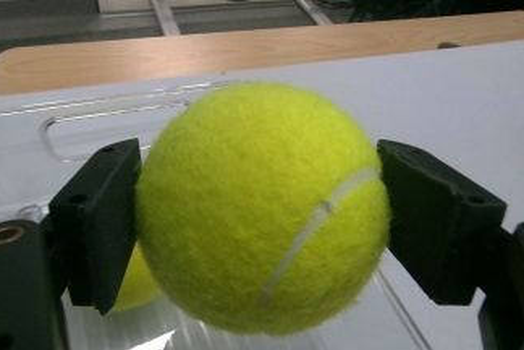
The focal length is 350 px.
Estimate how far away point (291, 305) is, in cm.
8.3
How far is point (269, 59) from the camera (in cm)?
40.5
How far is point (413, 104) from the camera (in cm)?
35.4
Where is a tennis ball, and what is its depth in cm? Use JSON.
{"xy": [261, 208], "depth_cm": 7.8}
